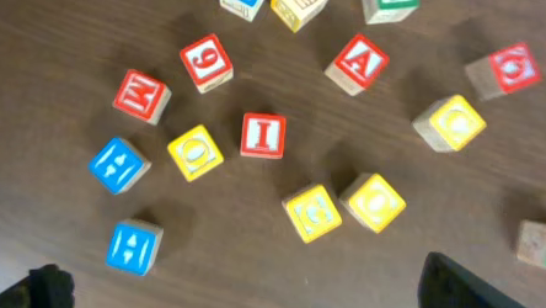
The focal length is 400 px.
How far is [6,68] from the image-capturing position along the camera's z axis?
0.302 metres

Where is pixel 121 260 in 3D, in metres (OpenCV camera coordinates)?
(-0.108, 0.076, 0.276)

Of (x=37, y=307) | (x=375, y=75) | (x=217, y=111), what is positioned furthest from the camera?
(x=217, y=111)

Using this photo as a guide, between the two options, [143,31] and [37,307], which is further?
[143,31]

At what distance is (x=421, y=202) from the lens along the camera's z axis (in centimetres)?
32.6

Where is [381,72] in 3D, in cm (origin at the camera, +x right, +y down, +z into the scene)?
(8.6, -6.5, 32.7)

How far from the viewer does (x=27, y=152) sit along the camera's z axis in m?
0.302

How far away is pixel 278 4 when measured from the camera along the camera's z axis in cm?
30.4

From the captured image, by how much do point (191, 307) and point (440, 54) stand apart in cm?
28.1

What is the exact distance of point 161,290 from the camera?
0.308 m

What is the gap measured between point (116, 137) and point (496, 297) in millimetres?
286

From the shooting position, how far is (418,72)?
0.329 meters

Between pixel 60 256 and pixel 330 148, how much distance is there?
0.753 feet

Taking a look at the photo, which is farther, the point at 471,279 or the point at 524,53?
the point at 524,53

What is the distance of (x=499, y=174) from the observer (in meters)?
0.332

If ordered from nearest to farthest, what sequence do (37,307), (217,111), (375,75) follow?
(37,307) → (375,75) → (217,111)

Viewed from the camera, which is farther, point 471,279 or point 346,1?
point 346,1

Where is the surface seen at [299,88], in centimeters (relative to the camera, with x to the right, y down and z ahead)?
(2.0, -5.2, 32.1)

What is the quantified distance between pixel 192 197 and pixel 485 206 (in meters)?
0.230

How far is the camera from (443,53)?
1.088 feet

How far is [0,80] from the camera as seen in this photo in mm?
301

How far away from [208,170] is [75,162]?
11.3cm

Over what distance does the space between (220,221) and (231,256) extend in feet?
0.095
